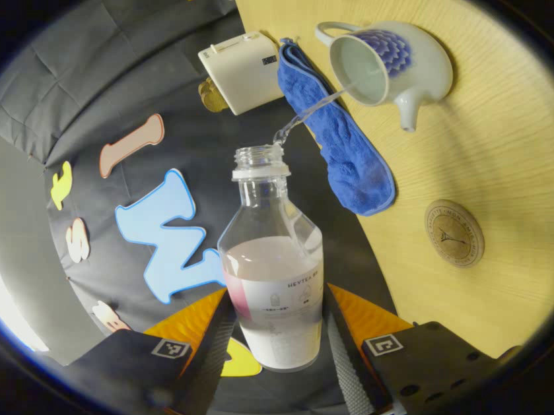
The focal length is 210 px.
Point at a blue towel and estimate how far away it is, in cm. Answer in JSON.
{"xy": [362, 185], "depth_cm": 32.6}
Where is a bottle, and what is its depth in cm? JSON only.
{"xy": [271, 239], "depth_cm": 10.0}
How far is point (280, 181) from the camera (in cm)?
10.7
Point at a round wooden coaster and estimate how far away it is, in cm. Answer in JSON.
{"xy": [447, 222], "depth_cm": 19.0}
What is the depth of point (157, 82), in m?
0.55
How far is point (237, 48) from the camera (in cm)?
33.2
